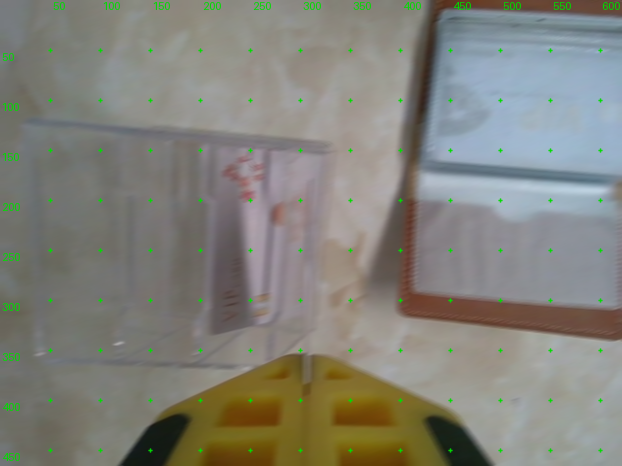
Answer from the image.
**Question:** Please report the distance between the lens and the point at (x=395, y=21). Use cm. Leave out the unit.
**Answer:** 18.1

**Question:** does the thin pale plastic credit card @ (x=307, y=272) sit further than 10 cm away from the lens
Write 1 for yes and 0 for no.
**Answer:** 1

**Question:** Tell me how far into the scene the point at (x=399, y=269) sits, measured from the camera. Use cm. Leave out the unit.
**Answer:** 20.7

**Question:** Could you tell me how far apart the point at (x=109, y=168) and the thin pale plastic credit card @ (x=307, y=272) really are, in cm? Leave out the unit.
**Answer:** 12.3

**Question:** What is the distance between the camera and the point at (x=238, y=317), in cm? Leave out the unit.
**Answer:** 18.1

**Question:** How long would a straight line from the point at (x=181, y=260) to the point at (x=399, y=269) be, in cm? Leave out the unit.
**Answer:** 12.2

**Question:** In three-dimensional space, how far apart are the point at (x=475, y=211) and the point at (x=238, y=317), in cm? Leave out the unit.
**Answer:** 12.5

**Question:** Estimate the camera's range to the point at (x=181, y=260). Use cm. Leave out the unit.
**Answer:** 21.6

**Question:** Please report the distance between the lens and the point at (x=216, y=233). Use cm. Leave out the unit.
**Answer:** 16.3

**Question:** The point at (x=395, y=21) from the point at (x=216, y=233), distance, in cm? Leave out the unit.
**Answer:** 13.1

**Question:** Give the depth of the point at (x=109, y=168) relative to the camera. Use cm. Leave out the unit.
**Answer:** 20.8

